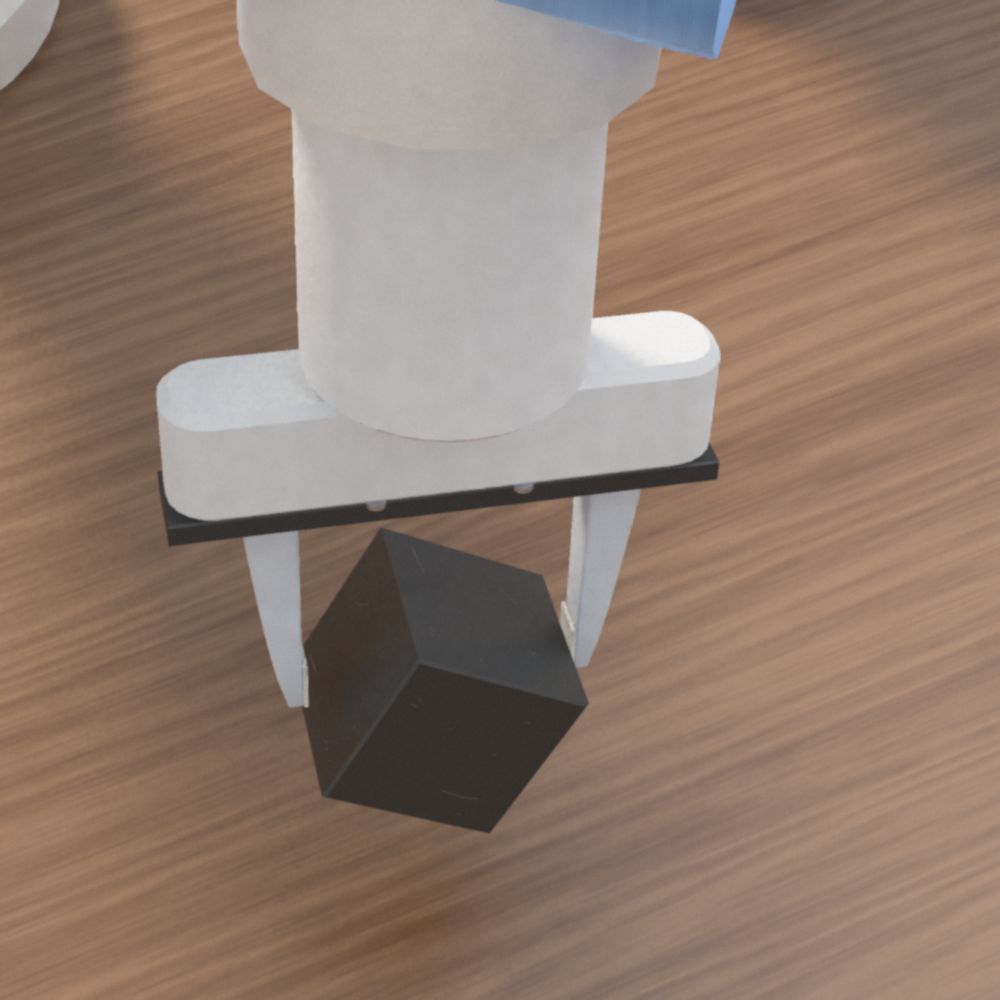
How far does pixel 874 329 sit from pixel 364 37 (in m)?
0.371

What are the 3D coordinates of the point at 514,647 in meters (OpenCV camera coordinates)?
(0.004, 0.036, 0.509)

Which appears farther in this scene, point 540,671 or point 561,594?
point 561,594

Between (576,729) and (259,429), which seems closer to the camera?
(259,429)

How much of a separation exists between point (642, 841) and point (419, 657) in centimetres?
15.7

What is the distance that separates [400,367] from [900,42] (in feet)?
1.343

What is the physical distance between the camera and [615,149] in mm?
739

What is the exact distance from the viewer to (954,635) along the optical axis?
25.66 inches

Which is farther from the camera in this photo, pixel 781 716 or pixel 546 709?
pixel 781 716

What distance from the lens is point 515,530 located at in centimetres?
66.4

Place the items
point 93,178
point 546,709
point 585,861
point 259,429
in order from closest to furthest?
point 259,429 → point 546,709 → point 585,861 → point 93,178

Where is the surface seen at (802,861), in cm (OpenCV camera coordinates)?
(8.9, 10.6, 61.4)

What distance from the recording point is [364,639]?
1.674ft

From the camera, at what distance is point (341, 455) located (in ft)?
1.491

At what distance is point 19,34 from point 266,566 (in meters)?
0.328

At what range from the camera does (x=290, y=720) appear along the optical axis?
2.064ft

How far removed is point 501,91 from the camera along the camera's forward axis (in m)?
0.372

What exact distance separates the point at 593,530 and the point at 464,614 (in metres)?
0.040

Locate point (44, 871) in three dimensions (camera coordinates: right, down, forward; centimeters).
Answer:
(-13.2, 10.7, 60.3)

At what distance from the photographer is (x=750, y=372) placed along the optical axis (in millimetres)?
696

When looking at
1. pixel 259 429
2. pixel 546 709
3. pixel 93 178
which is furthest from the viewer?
pixel 93 178

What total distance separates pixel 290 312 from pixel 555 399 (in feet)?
0.904

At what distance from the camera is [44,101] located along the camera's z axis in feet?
2.426
